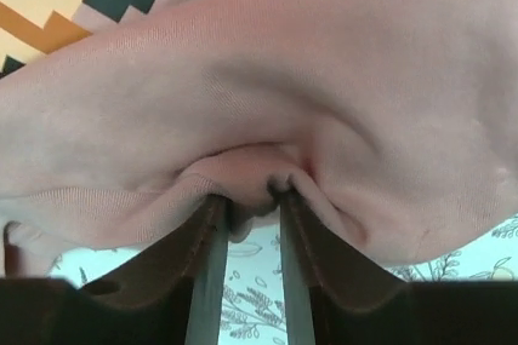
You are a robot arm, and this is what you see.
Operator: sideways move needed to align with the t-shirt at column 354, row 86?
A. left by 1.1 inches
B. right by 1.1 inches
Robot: B
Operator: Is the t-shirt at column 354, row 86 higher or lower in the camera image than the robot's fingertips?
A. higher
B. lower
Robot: A
